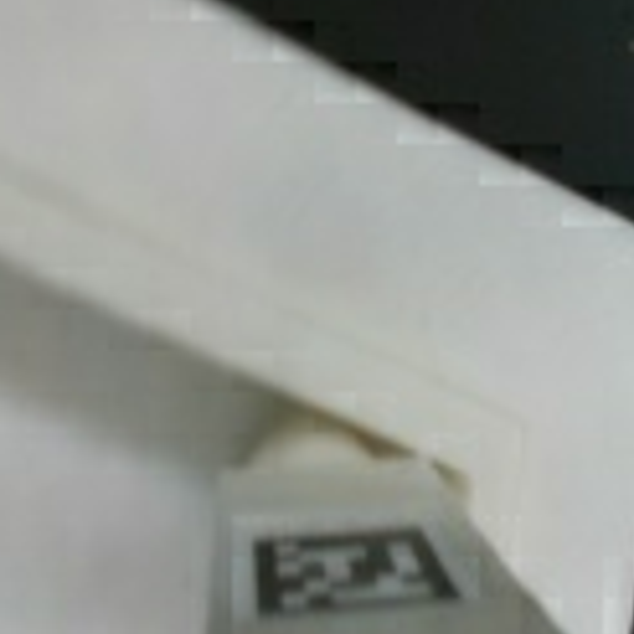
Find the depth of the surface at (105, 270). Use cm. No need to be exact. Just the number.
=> 12
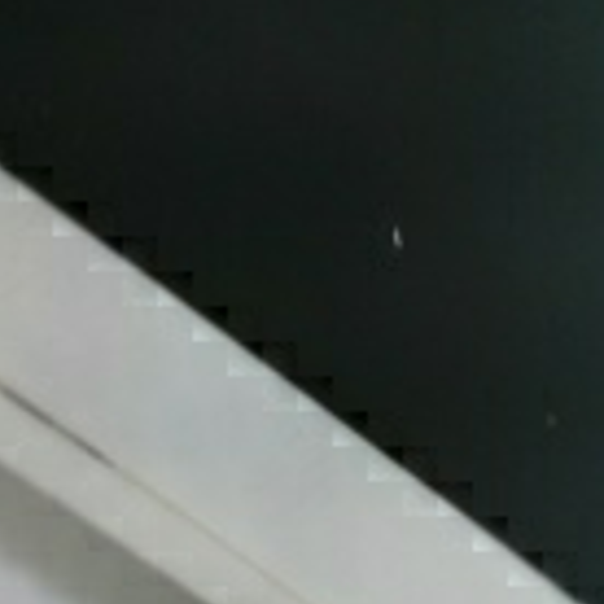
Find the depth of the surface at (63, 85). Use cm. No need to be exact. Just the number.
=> 15
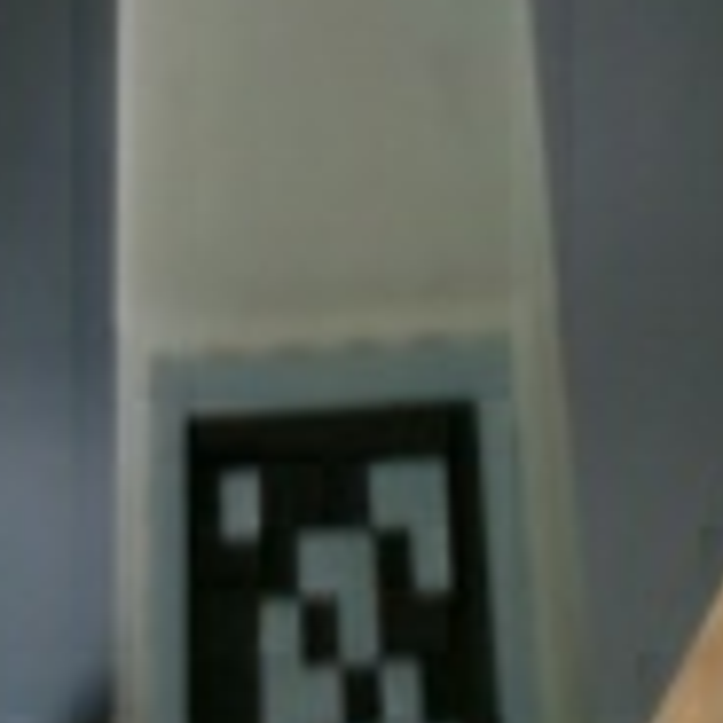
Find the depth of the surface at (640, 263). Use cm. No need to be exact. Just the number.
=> 35
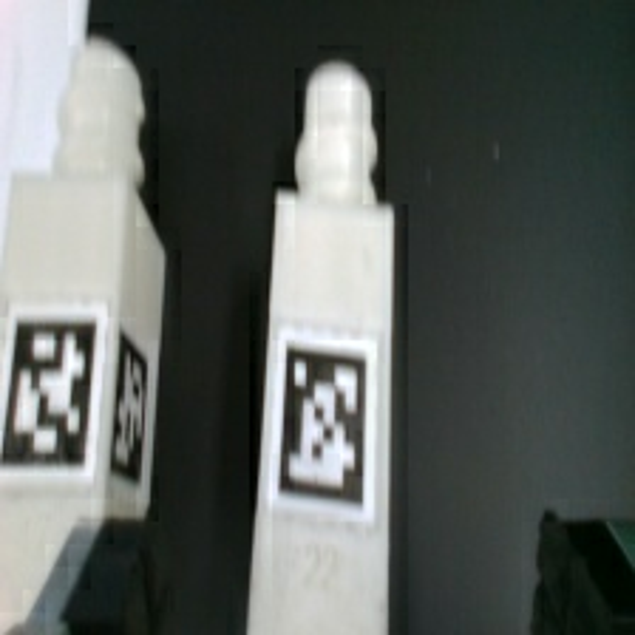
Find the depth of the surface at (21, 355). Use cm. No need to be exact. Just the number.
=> 11
